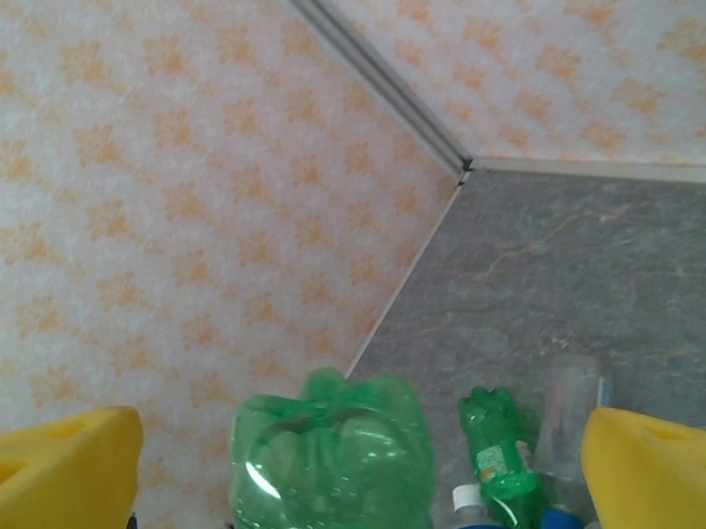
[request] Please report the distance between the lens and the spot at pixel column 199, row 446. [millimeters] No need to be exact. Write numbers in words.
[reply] seven hundred forty-six millimetres
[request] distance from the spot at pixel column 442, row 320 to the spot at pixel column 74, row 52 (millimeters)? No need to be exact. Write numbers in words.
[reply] five hundred seventy millimetres
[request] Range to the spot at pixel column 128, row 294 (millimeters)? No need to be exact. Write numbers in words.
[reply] six hundred forty-nine millimetres
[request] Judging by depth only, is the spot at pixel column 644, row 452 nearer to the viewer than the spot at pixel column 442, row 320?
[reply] yes
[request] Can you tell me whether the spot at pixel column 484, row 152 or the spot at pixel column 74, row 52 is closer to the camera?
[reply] the spot at pixel column 74, row 52
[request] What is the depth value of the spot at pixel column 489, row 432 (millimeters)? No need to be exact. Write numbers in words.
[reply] four hundred eighty-seven millimetres
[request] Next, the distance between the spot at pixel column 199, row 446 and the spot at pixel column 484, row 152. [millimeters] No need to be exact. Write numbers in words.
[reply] six hundred fifty-four millimetres
